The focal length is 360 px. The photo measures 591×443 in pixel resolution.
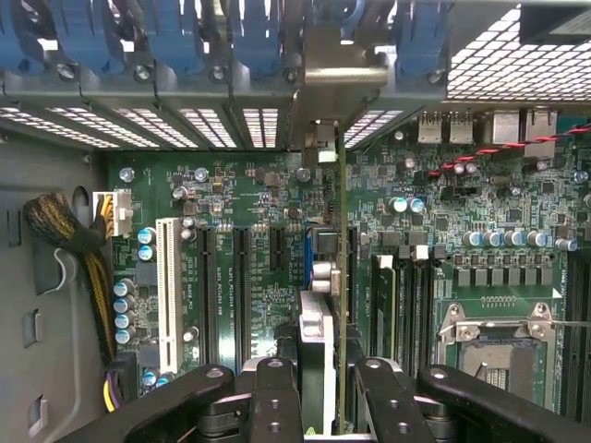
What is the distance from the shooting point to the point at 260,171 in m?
0.209

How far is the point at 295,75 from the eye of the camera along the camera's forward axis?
101 mm

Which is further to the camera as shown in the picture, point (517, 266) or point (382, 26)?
point (517, 266)

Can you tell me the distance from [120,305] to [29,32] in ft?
0.490

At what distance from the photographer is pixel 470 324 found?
0.715 ft

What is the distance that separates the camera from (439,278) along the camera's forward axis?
220 millimetres

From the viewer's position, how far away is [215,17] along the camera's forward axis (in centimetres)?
9.2

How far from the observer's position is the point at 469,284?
0.214 m

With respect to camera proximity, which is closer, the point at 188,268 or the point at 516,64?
the point at 516,64

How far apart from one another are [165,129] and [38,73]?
0.054m

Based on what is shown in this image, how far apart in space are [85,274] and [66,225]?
0.061 meters

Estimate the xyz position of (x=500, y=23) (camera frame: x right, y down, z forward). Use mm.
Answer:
(59, -58, 102)

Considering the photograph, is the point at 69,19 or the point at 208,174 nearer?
the point at 69,19

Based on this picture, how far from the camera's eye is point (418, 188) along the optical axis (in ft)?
0.707

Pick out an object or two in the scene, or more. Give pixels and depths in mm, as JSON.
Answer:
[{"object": "green board", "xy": [255, 240], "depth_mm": 212}, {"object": "gpu", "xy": [319, 342], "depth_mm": 128}]

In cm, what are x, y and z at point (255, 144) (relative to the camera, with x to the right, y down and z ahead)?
(-2.0, -4.2, 18.6)

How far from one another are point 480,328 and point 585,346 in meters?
0.071

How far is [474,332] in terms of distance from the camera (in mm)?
219
